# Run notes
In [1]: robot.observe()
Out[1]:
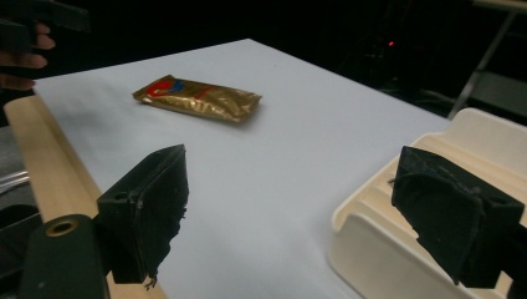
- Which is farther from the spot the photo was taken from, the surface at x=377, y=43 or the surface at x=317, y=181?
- the surface at x=377, y=43
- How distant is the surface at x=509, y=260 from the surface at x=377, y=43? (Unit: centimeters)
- 205.9 cm
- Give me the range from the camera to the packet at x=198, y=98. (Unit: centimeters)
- 40.7 cm
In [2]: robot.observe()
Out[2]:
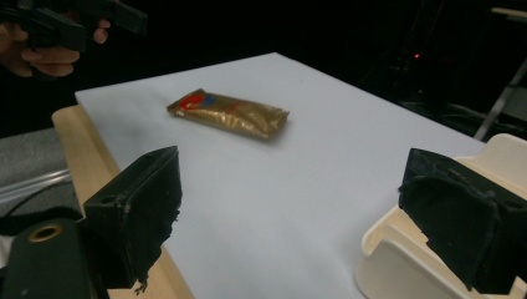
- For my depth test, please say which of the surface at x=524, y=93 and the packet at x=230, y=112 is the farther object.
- the surface at x=524, y=93
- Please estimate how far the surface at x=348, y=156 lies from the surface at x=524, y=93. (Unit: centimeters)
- 155.4 cm
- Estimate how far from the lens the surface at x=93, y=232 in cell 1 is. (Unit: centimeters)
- 6.4 cm
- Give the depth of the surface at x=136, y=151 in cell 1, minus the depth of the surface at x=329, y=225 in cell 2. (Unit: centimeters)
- 4.9 cm
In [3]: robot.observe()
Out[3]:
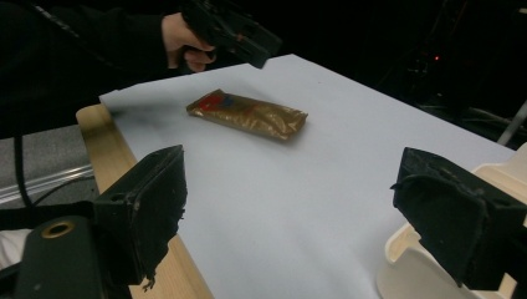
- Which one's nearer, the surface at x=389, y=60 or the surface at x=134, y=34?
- the surface at x=134, y=34
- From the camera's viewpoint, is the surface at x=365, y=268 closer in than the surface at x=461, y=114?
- yes
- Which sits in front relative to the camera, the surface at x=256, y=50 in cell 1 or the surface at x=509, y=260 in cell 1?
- the surface at x=509, y=260 in cell 1
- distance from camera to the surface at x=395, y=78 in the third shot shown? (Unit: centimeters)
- 164.1 cm
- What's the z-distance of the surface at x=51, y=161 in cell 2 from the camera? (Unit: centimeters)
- 126.1 cm
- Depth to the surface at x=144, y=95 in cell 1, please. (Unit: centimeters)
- 42.6 cm
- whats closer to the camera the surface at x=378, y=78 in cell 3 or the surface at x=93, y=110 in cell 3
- the surface at x=93, y=110 in cell 3
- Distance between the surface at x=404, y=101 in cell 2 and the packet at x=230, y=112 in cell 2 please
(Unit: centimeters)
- 195.3 cm
